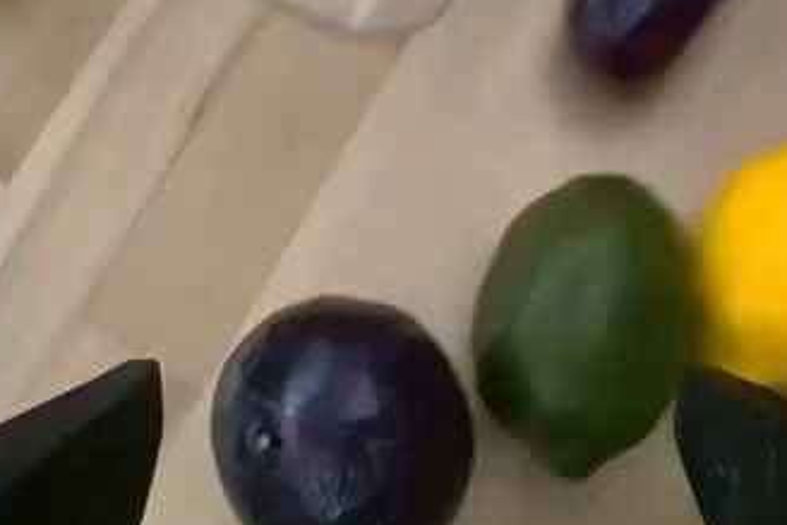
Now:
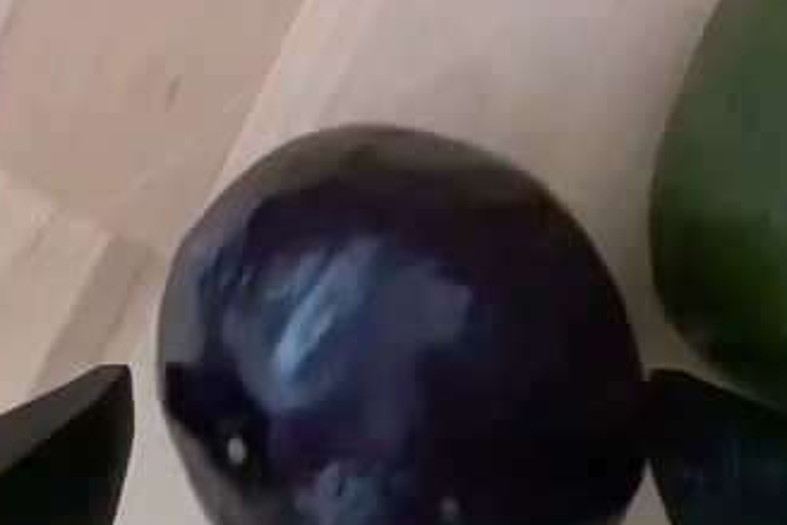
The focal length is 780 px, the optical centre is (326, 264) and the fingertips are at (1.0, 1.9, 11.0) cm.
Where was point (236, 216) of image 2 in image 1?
[258, 332]
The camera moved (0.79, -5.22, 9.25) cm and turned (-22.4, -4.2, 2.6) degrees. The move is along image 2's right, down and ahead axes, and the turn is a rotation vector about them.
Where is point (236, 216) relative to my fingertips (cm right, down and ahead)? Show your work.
In image 1: (258, 332)
Lens distortion: small
Without the rotation = (258, 332) rotated by (22.4, 4.2, -2.6) degrees = (310, 21)
Disparity in y = 21 - 216 = -195 px
Pixels from centre = 21 - 264 = -243 px
Depth = (focal length * move down - pixels from centre * move ahead) / disparity = (780 * (-5.22) - (-243) * 9.25) / (-195) = (-4071.6 - (-2247.75)) / (-195) = -1823.85 / (-195) = 9.4 cm
Right of the camera = (x - centre x) * depth / focal length = (236 - 326) * 9.4 / 780 = -1.1 cm
Down from the camera = (y - centre y) * depth / focal length = (216 - 264) * 9.4 / 780 = -0.6 cm
Offset = (right, down, depth) - fingertips = (-1.1, -0.6, 9.4) - (1.0, 1.9, 11.0) = (-2.1, -2.5, -1.6) cm
Between the fingers? no
